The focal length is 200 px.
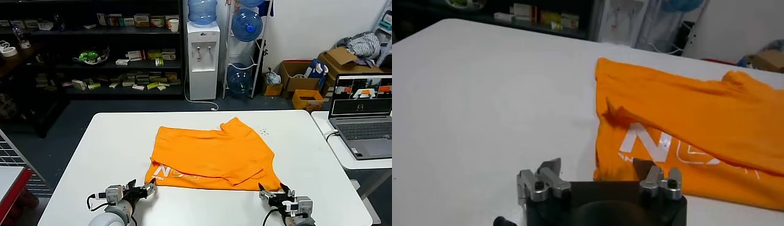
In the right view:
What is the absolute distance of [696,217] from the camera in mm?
207

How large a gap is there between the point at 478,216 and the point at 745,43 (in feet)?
8.349

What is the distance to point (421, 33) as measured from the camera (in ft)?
1.361

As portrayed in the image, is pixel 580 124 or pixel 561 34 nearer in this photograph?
pixel 580 124

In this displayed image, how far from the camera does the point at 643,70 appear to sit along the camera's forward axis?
445mm

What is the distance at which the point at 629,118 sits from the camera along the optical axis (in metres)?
0.302

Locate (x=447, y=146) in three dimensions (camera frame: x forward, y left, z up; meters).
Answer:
(0.222, 0.159, -0.035)

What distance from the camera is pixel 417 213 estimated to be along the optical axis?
16.8 centimetres

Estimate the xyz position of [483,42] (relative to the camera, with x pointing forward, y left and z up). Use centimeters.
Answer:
(43.2, 23.0, 15.5)

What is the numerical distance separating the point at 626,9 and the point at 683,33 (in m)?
0.634

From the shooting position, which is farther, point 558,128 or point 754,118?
point 754,118

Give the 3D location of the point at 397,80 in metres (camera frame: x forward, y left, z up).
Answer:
(0.292, 0.281, 0.051)

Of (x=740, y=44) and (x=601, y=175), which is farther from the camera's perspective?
(x=740, y=44)

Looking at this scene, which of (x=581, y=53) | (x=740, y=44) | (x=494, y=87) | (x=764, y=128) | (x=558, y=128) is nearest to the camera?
(x=558, y=128)

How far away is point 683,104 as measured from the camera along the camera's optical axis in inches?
14.80

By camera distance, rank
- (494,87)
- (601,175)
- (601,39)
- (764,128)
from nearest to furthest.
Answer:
1. (601,175)
2. (494,87)
3. (764,128)
4. (601,39)

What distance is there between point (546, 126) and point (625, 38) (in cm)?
143.9

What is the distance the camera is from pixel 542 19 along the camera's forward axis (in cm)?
165.1

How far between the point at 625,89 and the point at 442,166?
29.4cm

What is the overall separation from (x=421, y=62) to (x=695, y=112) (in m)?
0.484

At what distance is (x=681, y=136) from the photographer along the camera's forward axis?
0.299 meters

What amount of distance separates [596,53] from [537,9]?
55.54 inches

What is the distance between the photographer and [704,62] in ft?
1.888
